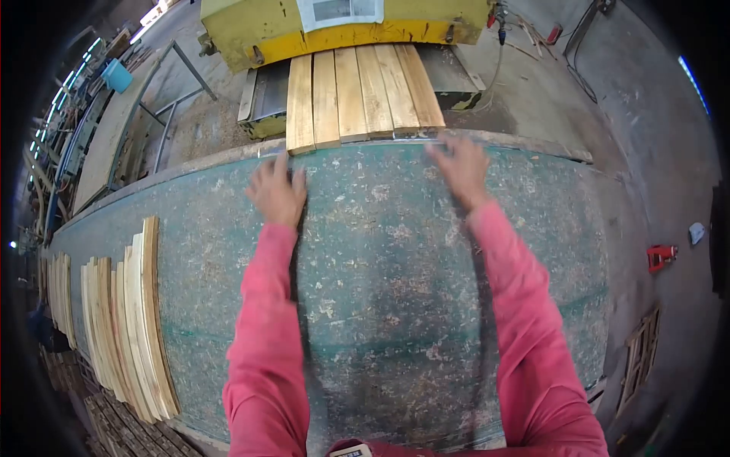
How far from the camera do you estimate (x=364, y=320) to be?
1.301 ft

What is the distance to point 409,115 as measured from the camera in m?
0.449

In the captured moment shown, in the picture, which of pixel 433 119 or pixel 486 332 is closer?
pixel 486 332

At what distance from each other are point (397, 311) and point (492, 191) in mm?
309

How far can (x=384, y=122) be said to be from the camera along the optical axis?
0.444 m

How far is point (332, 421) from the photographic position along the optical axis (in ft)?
1.161

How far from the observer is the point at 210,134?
1.314 m

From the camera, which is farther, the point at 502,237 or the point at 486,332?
the point at 486,332

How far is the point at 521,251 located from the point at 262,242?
1.294 feet

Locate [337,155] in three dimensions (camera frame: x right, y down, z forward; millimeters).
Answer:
(-68, -169, 451)

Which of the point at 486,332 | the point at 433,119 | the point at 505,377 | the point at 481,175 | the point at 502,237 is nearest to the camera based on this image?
the point at 505,377

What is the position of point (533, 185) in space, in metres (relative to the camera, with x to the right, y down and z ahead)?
(0.382, -0.126, 0.447)

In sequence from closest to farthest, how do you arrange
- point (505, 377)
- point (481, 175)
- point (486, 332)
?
point (505, 377) < point (481, 175) < point (486, 332)

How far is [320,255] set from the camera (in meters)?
0.417

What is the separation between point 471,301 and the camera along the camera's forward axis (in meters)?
0.406

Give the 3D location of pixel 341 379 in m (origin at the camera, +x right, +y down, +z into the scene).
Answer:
(-0.055, 0.258, 0.373)

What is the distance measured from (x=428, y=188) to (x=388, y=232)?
0.122 m

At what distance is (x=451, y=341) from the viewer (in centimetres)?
38.8

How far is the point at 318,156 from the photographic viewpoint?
1.471 feet

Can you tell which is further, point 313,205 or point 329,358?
point 313,205

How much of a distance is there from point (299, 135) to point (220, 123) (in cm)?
145.4

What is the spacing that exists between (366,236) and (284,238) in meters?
0.149

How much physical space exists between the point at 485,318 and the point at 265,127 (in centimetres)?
67.0
